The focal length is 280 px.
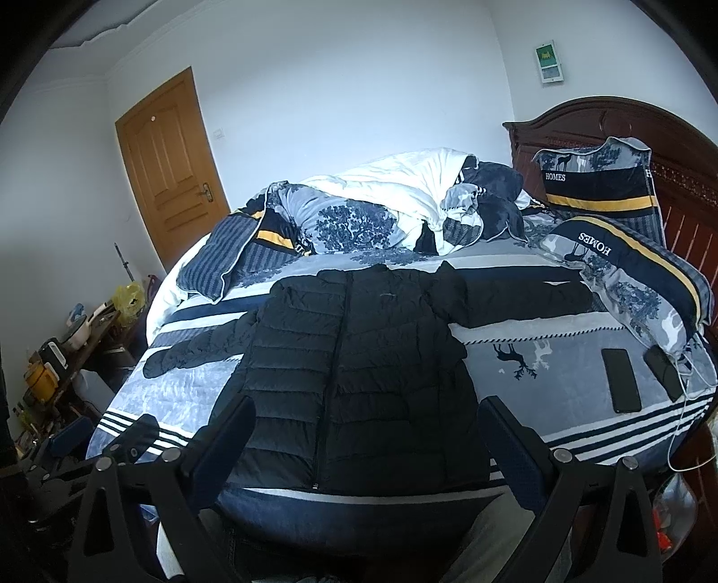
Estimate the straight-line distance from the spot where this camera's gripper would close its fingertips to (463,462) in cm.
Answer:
33.2

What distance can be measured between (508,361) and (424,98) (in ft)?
6.572

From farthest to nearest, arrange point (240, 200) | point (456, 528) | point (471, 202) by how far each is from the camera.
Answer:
1. point (240, 200)
2. point (471, 202)
3. point (456, 528)

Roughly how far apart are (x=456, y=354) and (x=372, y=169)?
3.295 ft

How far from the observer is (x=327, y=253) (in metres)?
1.135

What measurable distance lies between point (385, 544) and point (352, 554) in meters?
0.065

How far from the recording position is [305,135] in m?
1.727

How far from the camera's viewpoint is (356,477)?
354mm

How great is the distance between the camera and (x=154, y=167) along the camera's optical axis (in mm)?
1710

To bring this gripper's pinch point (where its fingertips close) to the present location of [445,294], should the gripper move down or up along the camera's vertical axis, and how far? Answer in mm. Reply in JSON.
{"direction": "up", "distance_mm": 90}

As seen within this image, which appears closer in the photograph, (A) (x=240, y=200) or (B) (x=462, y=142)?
(B) (x=462, y=142)

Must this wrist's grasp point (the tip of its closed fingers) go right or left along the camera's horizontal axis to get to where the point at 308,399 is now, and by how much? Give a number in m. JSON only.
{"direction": "left", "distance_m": 0.101}

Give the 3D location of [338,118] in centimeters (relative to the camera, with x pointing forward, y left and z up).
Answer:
(165.3, 18.9, 146.7)

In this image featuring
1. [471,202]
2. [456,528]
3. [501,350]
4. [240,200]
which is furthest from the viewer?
[240,200]

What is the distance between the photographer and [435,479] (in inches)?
13.69

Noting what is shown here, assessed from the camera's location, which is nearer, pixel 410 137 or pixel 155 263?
pixel 410 137

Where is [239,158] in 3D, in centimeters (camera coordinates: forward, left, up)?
(179.0, 99.6, 126.9)

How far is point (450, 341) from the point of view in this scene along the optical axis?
53.5cm

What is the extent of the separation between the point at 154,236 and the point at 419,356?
288.4cm

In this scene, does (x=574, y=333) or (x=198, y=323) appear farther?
(x=198, y=323)

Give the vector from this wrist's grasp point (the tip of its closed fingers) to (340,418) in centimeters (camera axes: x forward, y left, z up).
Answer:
(30.4, 4.0, -13.1)

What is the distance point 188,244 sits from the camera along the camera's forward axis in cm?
220.9

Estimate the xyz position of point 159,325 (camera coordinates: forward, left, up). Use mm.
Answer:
(1034, 957, -39)

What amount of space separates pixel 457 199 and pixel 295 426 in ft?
2.947

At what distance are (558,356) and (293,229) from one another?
1.083 meters

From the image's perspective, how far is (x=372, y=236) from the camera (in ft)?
3.374

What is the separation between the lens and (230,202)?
201.3cm
